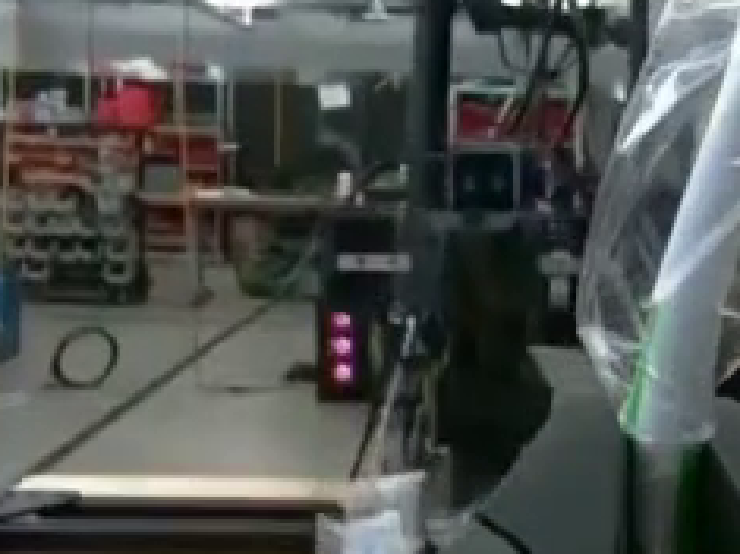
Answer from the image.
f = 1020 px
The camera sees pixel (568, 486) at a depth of 80 mm.
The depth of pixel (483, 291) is 720 mm.
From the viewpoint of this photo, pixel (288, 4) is 4766 mm away.
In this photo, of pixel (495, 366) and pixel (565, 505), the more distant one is pixel (495, 366).
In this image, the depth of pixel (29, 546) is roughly 797 mm.
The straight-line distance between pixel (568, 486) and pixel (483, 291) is 643 mm.
